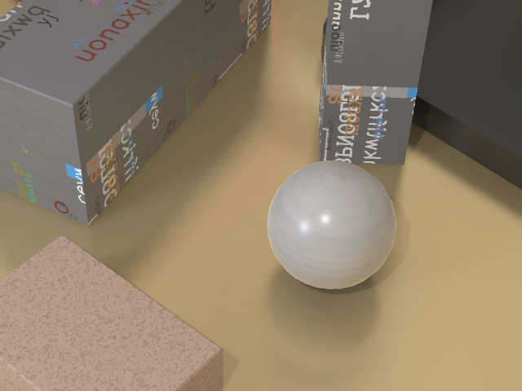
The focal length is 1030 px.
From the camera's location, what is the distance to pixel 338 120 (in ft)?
1.658

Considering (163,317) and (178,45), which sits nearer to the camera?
(163,317)

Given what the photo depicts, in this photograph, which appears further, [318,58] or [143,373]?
[318,58]

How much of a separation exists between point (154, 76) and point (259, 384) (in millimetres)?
160

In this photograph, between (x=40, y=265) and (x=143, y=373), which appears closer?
(x=143, y=373)

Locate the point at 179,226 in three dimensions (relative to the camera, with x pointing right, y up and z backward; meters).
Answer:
(-0.039, -0.015, -0.492)

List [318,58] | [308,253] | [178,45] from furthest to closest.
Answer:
[318,58] → [178,45] → [308,253]

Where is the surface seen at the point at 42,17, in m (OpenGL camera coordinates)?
(-0.102, 0.083, -0.481)

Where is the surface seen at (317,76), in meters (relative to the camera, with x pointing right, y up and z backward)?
(0.032, 0.066, -0.575)

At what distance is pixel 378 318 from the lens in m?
0.456

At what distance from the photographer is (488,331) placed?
0.452m

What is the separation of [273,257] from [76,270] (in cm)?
9.6

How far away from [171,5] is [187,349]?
174mm

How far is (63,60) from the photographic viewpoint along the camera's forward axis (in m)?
0.458

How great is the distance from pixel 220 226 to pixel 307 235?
2.88 inches

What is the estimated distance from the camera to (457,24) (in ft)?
1.998

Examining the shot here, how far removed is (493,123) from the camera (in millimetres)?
546

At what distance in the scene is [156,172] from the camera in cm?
51.7

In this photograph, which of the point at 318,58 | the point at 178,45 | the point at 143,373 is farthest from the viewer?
the point at 318,58

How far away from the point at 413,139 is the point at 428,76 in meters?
0.051

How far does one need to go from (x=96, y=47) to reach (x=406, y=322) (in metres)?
0.185

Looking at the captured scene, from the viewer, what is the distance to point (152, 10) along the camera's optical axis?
487mm

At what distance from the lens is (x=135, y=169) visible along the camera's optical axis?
51.4 centimetres
